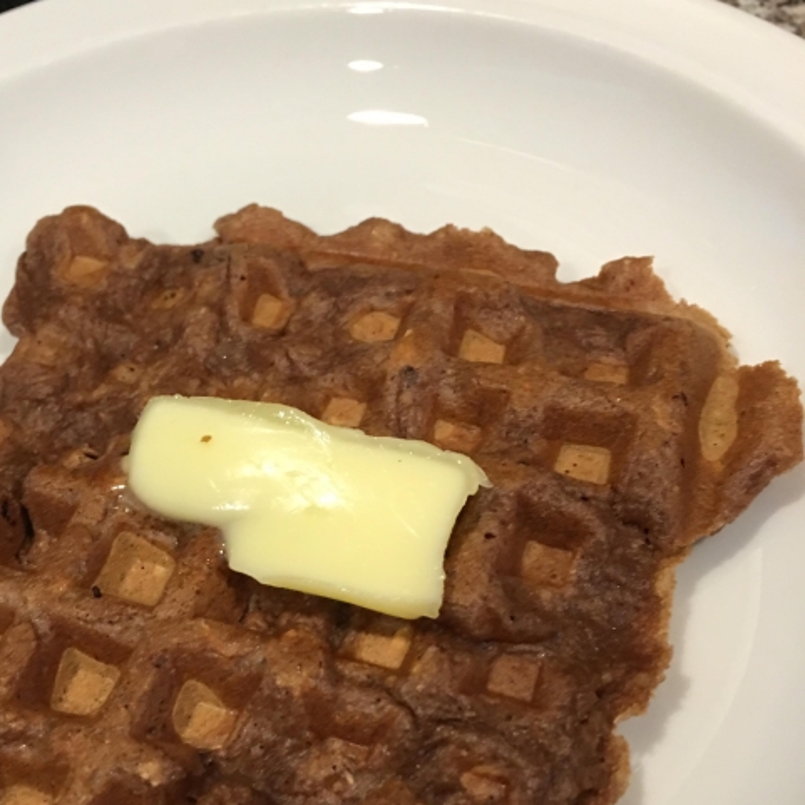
Depth estimate for the pat of butter, please. I need it in centimeters. Use a full sentence. -> The pat of butter lies at roughly 22.2 cm from the camera.
Depth estimate for the spot at column 414, row 576, please. I need it in centimeters. Use a full sentence. -> The distance from the camera to the spot at column 414, row 576 is 21.5 cm.
What's the range from the camera to the spot at column 62, row 236? I need it in centimeters. Use a full sentence. -> From the viewpoint of this photo, the spot at column 62, row 236 is 27.5 cm away.
i need the depth for the spot at column 186, row 546
I need it in centimeters. Use a full sentence. -> Seen from the camera, the spot at column 186, row 546 lies at a depth of 23.4 cm.
Report the depth value at the spot at column 91, row 645. I need it in centimeters. Use a full sentence. -> The z-distance from the camera to the spot at column 91, row 645 is 23.0 cm.
distance from the pat of butter near column 307, row 497 to the spot at column 62, row 236? I need it in centimeters. Use a full sentence. -> The straight-line distance between the pat of butter near column 307, row 497 and the spot at column 62, row 236 is 8.1 cm.
